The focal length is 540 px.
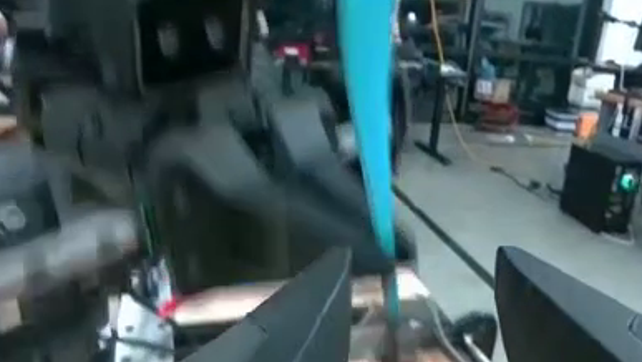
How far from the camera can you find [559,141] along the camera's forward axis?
5.396 m

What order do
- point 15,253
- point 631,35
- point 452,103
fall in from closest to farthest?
point 15,253
point 631,35
point 452,103

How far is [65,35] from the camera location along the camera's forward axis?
0.229 metres

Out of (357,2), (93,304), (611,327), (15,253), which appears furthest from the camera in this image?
(93,304)

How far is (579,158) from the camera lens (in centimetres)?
337.2

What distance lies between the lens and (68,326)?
0.191 m

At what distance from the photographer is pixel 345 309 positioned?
0.086 m

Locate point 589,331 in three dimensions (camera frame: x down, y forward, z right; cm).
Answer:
(2.0, 6.9, 3.6)

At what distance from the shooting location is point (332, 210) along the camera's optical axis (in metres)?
0.167

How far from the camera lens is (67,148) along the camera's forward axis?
0.809 feet

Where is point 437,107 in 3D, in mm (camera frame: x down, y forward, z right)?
(-687, 4929, 1083)

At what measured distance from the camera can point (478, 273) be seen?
8.763ft

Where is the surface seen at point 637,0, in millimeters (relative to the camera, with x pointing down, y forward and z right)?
(-1690, 4708, 2959)

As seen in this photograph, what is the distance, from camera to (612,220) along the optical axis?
3.188m

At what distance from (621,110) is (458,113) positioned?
205.5cm

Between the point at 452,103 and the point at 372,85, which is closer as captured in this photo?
the point at 372,85

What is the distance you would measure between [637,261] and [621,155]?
0.690m

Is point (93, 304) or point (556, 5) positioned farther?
point (556, 5)

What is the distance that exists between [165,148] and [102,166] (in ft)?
0.196

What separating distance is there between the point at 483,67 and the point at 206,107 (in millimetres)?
5535

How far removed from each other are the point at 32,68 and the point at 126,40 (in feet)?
0.305

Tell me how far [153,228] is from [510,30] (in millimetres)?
5723
